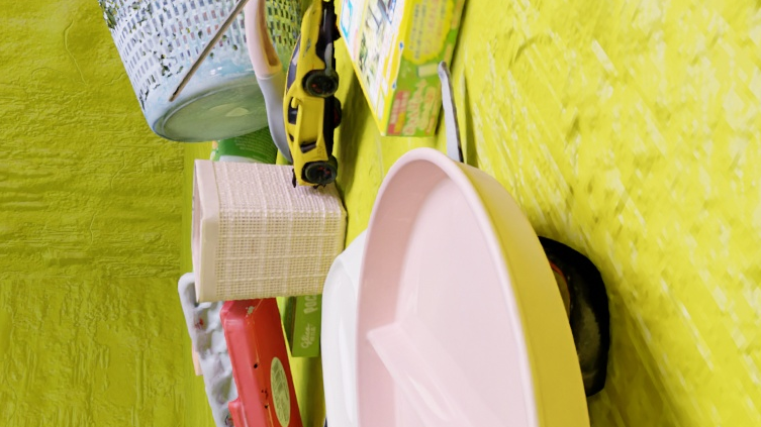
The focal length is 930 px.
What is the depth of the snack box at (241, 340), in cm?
105.7
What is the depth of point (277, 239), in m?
0.68
